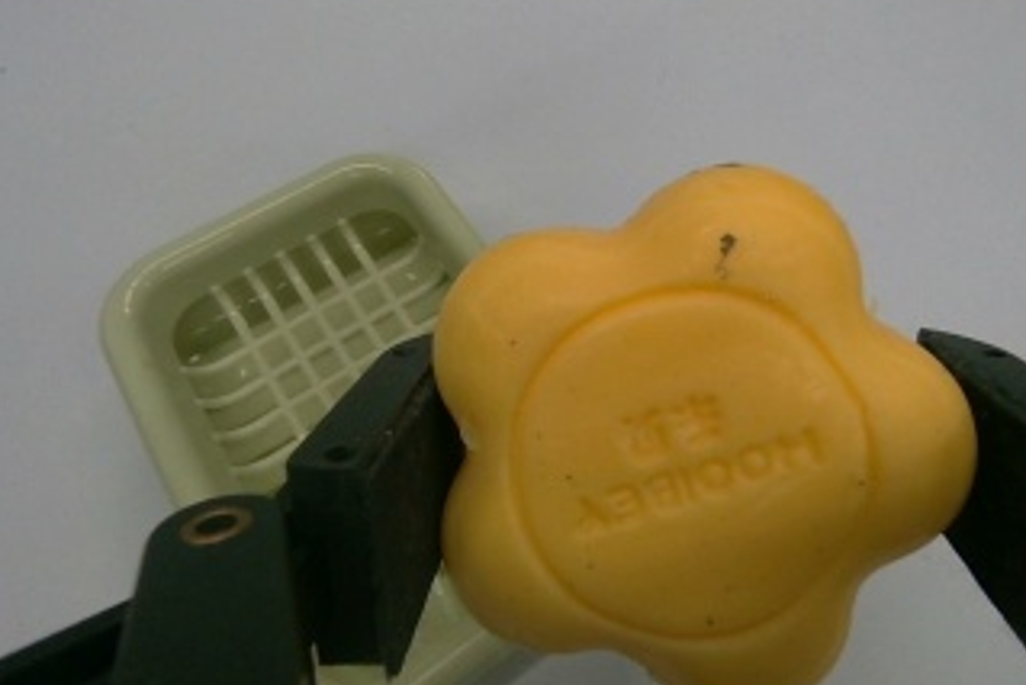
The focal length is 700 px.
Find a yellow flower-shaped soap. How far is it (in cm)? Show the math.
Location: (722, 435)
Opposite edges: (464, 599), (866, 316)
Apparent span = sqrt((866 - 464)^2 + (599 - 316)^2) = 492 px
Actual span: about 5.2 cm
Distance from the camera = focal length * actual span / apparent span = 700 * 5.2 / 492 = 7.4 cm
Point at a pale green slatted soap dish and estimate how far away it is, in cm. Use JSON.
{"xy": [255, 313], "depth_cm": 17.8}
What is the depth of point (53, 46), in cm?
22.9
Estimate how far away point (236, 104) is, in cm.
22.3
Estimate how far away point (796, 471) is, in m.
0.068
